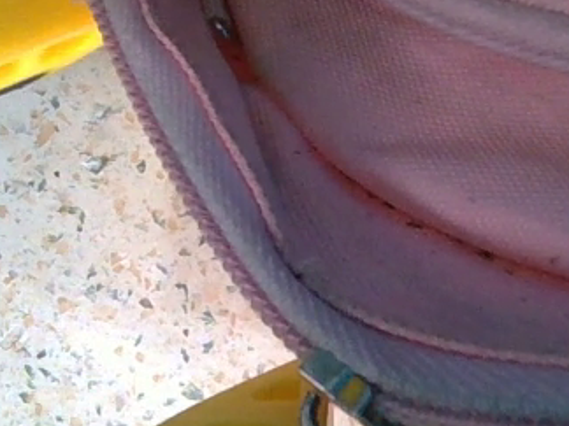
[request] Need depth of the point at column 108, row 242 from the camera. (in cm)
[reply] 15.1 cm
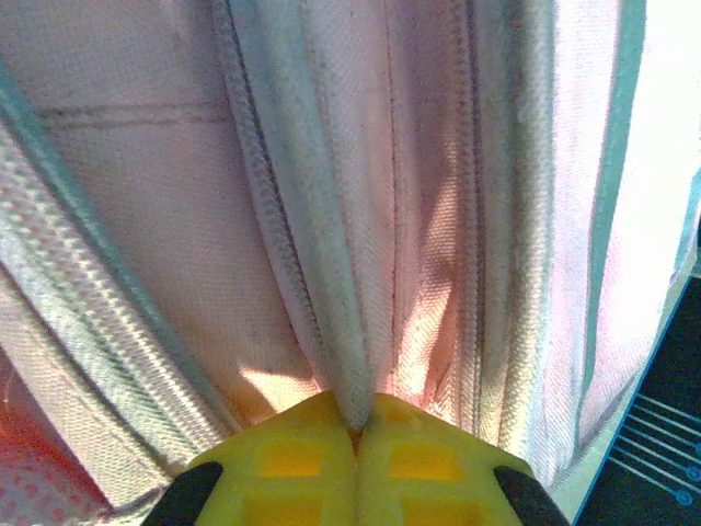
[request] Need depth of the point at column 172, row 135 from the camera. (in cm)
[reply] 7.7 cm
